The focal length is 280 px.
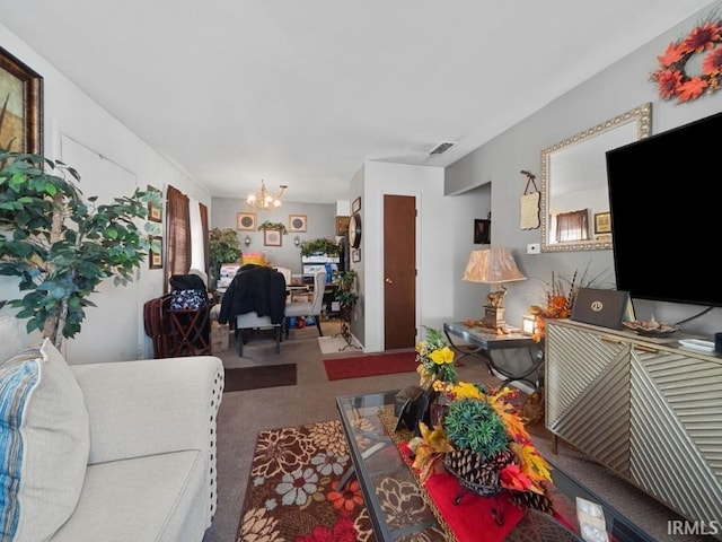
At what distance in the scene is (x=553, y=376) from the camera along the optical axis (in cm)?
169

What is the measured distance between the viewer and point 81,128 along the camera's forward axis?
2066 mm

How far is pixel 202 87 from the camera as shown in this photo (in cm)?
202

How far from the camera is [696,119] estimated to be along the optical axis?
1.39 metres

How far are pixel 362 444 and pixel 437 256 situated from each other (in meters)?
2.90

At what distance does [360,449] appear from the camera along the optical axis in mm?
1188

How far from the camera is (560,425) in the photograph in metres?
1.64

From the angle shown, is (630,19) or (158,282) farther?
(158,282)

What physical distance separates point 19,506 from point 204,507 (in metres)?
0.57

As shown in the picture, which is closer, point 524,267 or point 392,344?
point 524,267

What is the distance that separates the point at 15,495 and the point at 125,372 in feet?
1.68

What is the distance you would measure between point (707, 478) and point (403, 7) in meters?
2.39

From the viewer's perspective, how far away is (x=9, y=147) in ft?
4.93

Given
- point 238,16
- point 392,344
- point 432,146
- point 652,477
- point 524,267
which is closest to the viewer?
point 652,477

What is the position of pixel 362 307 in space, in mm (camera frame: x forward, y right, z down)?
(3713, 23, 494)

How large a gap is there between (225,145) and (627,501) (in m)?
4.14

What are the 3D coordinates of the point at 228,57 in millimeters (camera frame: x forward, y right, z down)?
(1712, -823, -1327)

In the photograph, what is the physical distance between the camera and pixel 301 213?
618cm

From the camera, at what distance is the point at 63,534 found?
73 centimetres

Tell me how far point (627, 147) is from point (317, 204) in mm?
5478

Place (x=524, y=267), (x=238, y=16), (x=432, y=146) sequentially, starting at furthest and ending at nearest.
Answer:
(x=432, y=146), (x=524, y=267), (x=238, y=16)

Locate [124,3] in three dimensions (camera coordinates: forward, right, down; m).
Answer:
(1.36, -1.17, -1.32)

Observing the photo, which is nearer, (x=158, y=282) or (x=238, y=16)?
(x=238, y=16)
